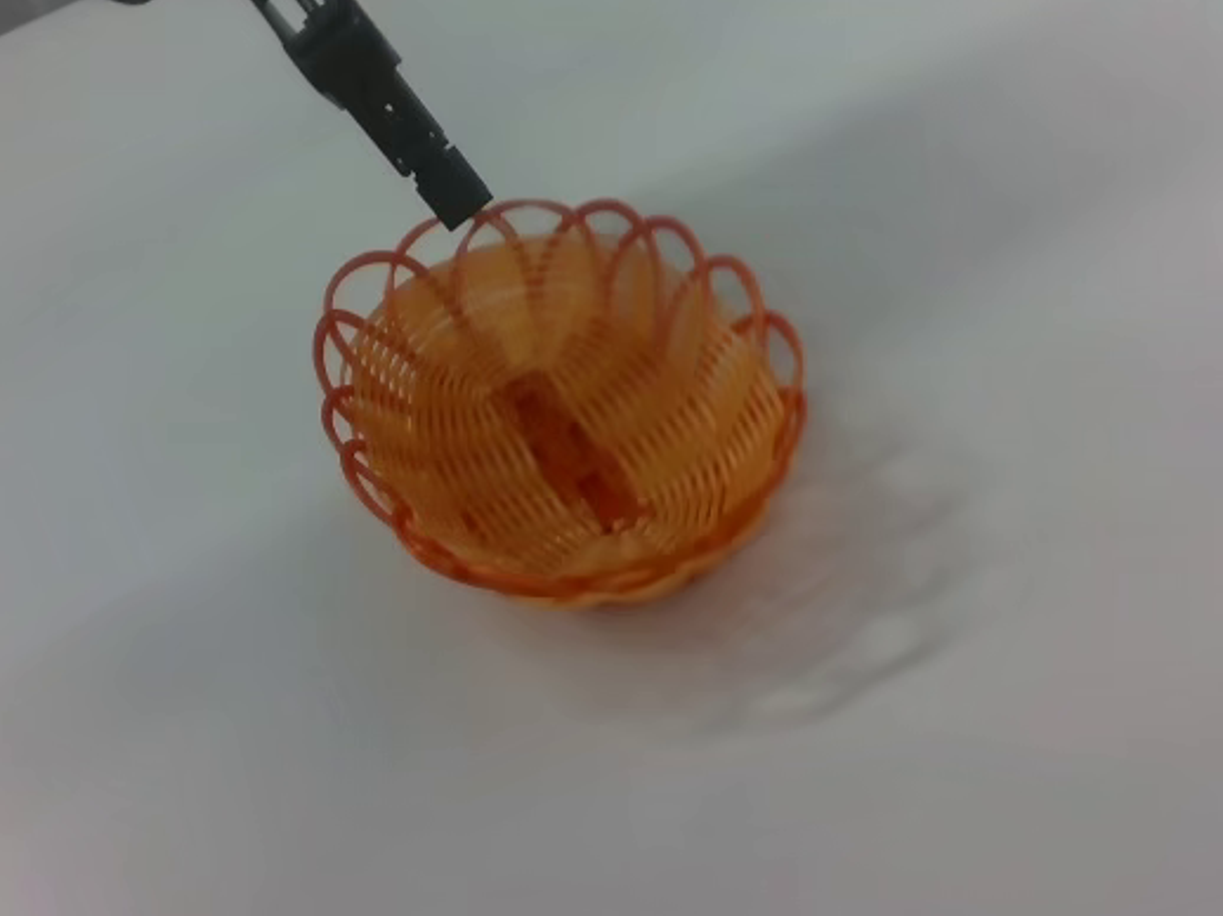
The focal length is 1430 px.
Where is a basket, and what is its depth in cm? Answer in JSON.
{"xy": [511, 461], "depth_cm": 44.4}
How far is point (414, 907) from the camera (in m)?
0.36
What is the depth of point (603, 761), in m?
0.38
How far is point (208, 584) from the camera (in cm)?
47.0
